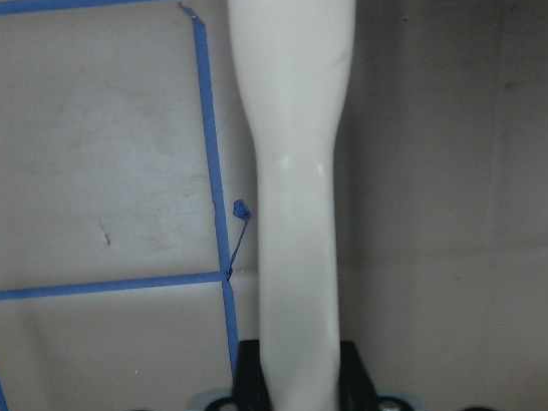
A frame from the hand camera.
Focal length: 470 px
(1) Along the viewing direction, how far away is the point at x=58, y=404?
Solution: Approx. 464 mm
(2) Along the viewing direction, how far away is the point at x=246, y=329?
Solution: Approx. 444 mm
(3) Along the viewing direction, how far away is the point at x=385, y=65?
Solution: Approx. 374 mm
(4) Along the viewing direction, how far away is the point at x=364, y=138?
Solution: Approx. 391 mm
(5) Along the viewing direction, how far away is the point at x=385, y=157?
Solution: Approx. 397 mm
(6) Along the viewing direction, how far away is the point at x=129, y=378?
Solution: Approx. 457 mm
